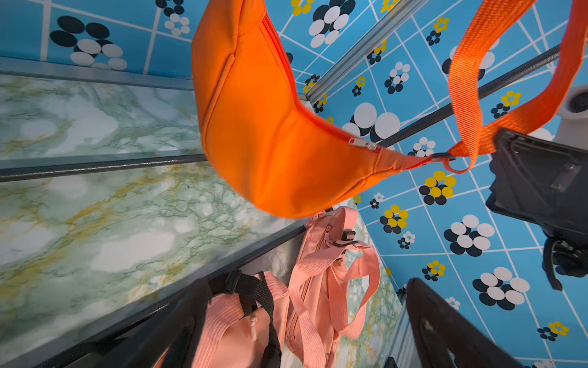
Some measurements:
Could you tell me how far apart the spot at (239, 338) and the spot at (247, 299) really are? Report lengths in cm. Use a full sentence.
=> The spot at (239, 338) and the spot at (247, 299) sit about 4.7 cm from each other.
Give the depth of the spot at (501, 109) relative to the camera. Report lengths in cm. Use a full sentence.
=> Seen from the camera, the spot at (501, 109) lies at a depth of 48.4 cm.
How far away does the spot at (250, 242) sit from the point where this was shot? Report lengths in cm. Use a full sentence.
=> From where the picture was taken, the spot at (250, 242) is about 39.1 cm away.
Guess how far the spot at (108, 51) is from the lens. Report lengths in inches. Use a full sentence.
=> The spot at (108, 51) is at a depth of 13.0 in.
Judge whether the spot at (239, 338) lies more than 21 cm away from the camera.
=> Yep.
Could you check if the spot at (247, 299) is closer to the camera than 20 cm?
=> Nope.
